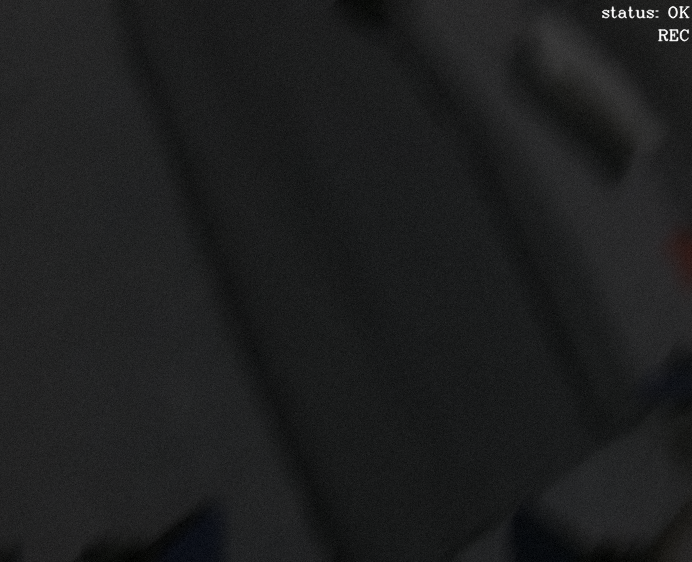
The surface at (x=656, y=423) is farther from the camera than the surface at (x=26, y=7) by 15.8 cm.
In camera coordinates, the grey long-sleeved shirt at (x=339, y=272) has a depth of 23.0 cm.
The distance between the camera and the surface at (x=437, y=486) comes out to 19.4 cm.
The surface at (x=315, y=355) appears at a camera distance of 19.4 cm.
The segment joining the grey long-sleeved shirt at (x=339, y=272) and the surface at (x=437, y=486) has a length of 9.3 cm.
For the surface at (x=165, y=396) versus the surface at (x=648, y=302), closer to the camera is the surface at (x=165, y=396).
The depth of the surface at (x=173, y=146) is 21.6 cm.
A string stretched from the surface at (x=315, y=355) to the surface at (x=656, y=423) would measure 30.8 cm.
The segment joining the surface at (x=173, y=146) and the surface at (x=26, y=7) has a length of 11.0 cm.
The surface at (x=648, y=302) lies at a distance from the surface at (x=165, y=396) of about 48.6 cm.
